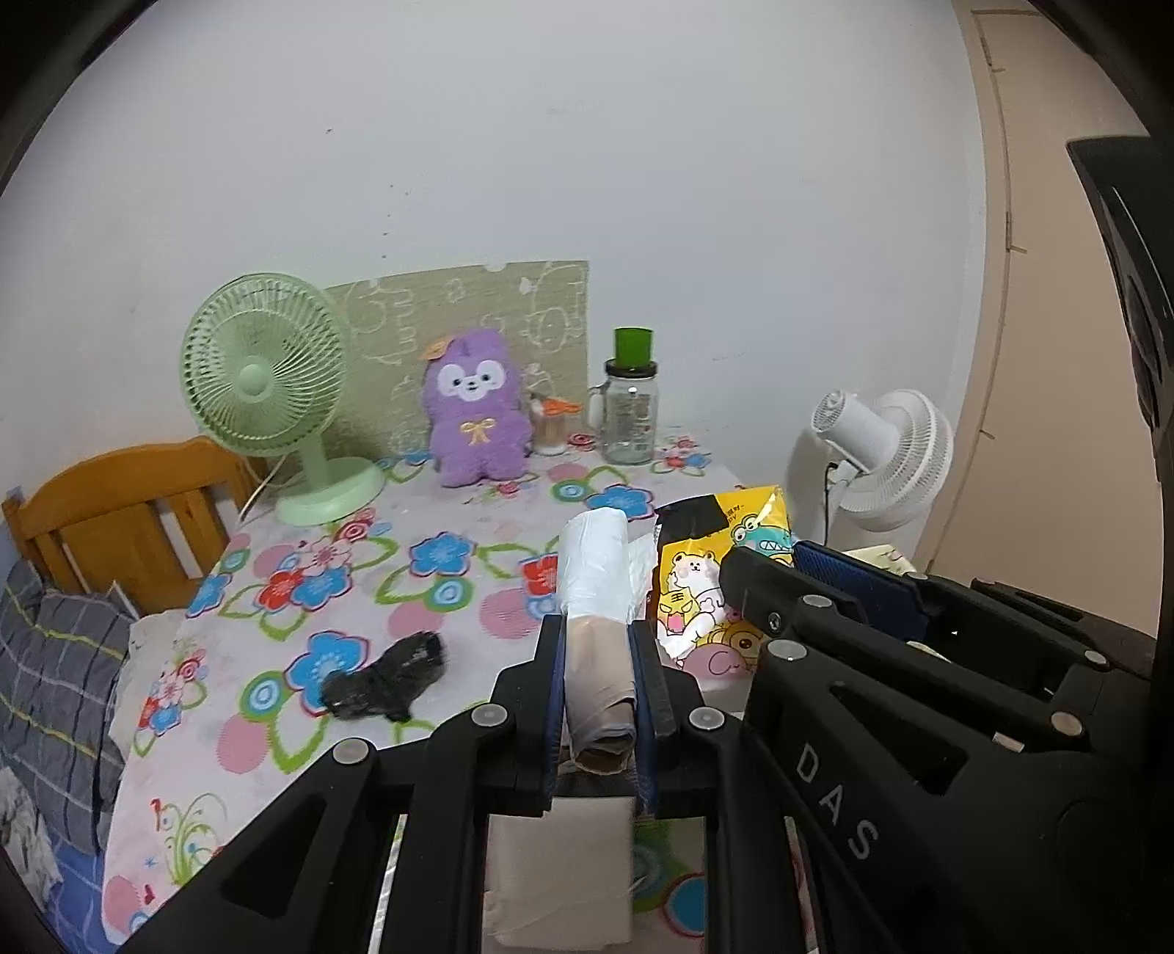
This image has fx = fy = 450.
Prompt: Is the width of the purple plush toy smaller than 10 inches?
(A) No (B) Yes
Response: (B)

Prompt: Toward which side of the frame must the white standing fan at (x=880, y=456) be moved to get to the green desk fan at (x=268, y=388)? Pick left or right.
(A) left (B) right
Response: (A)

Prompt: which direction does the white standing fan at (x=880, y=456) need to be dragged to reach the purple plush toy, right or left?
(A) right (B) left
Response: (B)

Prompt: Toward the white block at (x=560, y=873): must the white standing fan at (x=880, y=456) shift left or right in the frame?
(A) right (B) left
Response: (B)

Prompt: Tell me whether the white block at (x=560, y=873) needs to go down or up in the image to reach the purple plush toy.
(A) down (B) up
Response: (B)

